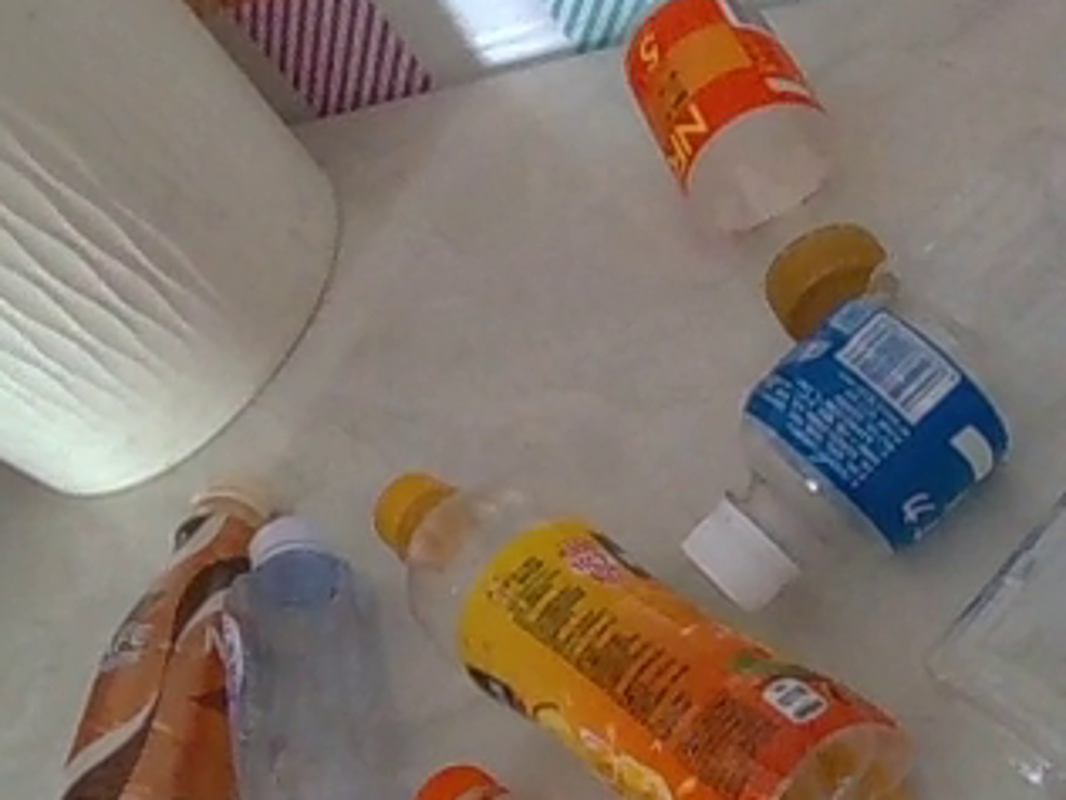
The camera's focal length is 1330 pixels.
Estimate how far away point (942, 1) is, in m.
0.52
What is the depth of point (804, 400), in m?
0.37
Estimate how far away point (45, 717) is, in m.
0.58
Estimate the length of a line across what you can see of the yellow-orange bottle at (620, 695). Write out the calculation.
Physical span: about 5.2 cm
Opposite edges: (581, 758), (682, 598)
Span in the image = sqrt((682 - 581)^2 + (758 - 598)^2) = 189 px
